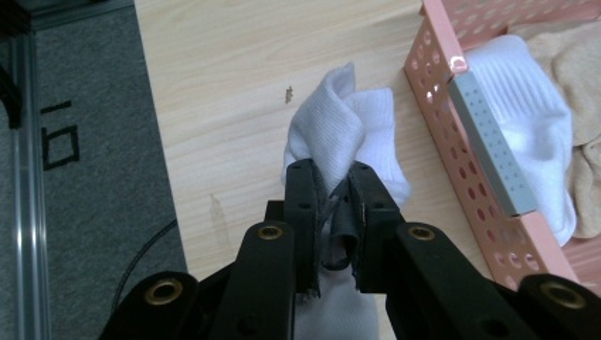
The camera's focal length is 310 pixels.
[INFO] the point at column 508, row 153 depth: 15.2 centimeters
[INFO] lens-to-point at column 211, row 46 distance: 27.2 centimeters
[INFO] the point at column 434, row 231 distance to camera: 7.4 centimeters
